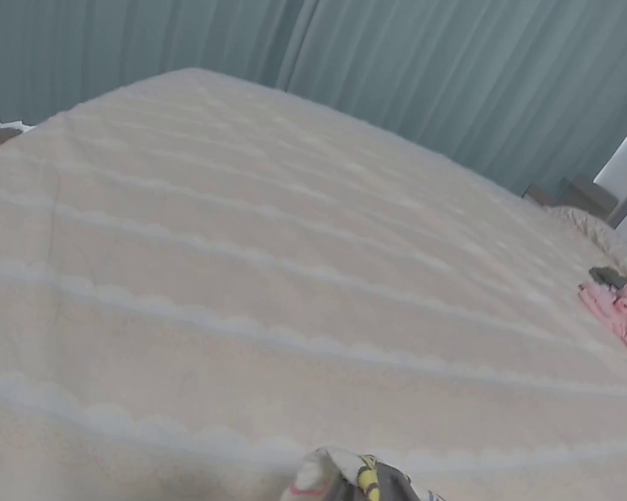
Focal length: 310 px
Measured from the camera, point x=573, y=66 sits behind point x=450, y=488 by 937 millimetres.
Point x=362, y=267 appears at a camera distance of 296 millimetres.
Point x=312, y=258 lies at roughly 285 millimetres from the camera.
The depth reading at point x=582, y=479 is 148 millimetres.
